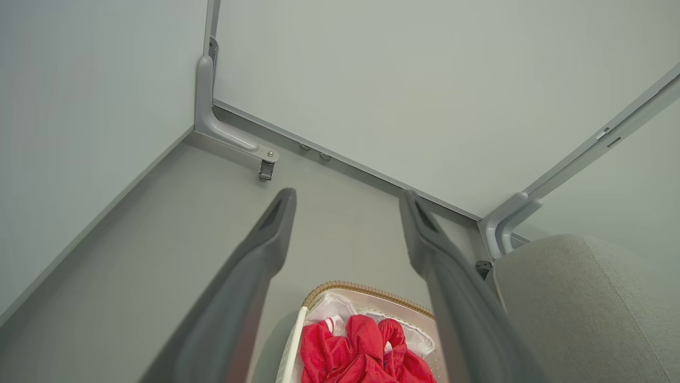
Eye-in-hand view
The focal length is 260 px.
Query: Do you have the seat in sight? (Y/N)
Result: Y
